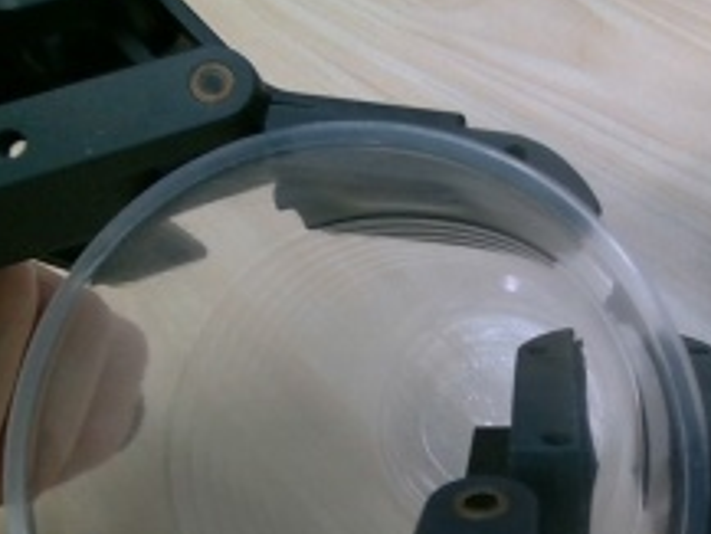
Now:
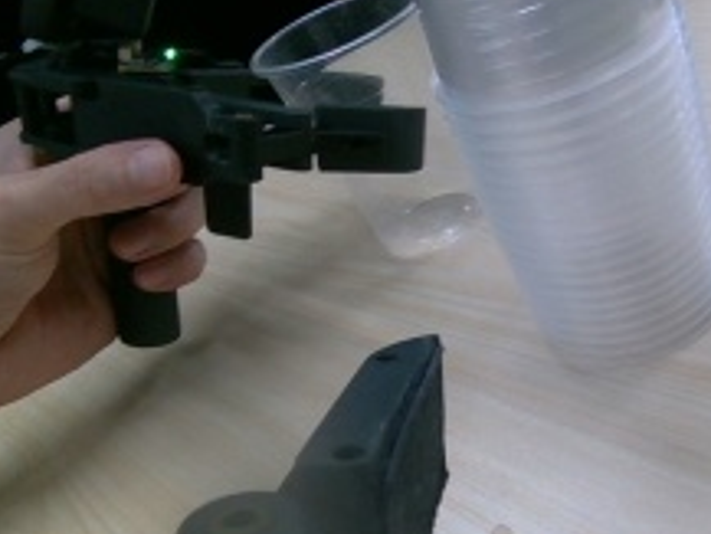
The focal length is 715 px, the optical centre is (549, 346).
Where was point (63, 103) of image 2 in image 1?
out of view
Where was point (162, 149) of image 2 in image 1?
out of view
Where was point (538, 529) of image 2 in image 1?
out of view
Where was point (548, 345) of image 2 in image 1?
out of view
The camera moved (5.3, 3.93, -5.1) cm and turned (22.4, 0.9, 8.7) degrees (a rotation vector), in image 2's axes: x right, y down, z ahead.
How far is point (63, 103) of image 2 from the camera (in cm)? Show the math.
Same point in image 1: out of view, so can't triangulate
Depth ~ 23.0 cm
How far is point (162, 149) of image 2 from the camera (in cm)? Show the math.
Same point in image 1: out of view, so can't triangulate
Depth ~ 22.7 cm
